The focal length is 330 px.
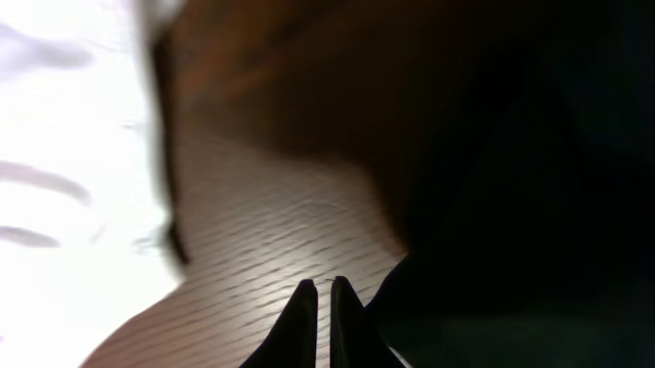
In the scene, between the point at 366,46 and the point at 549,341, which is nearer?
the point at 366,46

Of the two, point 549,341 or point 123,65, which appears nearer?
point 123,65

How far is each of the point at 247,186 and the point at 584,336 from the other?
0.582ft

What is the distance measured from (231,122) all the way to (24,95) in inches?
3.46

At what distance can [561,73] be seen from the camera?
0.137 m

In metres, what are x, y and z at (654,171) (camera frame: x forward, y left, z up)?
(0.143, -0.143, 0.005)

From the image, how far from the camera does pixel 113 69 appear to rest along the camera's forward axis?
0.137m

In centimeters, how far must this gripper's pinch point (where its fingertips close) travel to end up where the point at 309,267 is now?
6.2

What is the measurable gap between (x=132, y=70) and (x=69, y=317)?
0.124m

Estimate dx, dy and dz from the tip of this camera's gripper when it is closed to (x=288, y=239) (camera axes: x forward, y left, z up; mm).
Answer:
(59, 17, 8)

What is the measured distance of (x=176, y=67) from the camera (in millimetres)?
138

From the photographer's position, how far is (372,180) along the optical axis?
14.7cm

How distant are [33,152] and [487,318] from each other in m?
0.222

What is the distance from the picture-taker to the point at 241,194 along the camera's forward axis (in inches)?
5.87

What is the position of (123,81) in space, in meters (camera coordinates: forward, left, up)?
(0.138, 0.084, 0.043)

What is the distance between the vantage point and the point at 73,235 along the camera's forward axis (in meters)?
0.153

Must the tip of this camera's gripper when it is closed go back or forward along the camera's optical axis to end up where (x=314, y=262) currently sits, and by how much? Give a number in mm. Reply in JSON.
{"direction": "forward", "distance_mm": 61}

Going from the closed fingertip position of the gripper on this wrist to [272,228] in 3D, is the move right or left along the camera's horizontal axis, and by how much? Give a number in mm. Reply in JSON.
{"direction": "left", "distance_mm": 23}

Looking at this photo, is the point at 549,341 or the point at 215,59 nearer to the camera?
the point at 215,59

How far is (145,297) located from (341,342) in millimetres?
135

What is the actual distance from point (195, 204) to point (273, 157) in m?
0.042

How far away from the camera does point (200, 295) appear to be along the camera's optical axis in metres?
0.160

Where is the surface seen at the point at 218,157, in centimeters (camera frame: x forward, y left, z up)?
(14.6, 4.6, 1.1)

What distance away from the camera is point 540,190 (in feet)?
0.481

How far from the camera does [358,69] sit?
0.138 meters
